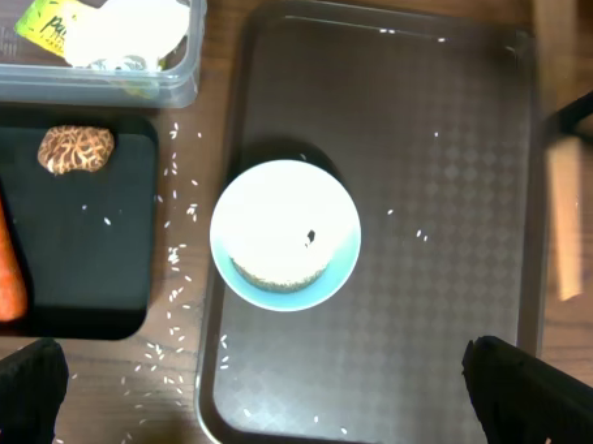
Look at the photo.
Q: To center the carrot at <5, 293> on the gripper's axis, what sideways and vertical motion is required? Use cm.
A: Move the gripper 21.4 cm to the left and 14.0 cm down.
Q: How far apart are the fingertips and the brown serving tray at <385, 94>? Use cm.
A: Looks like 35.2 cm.
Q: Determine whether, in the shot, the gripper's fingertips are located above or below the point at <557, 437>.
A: The gripper's fingertips appear above the point at <557, 437> in the shot.
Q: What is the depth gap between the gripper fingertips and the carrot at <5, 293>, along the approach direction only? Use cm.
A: I'd say 20.7 cm.
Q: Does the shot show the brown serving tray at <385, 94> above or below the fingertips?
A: In the shot, the brown serving tray at <385, 94> is above the fingertips.
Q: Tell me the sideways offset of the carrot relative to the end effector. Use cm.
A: From here, 21.4 cm to the left.
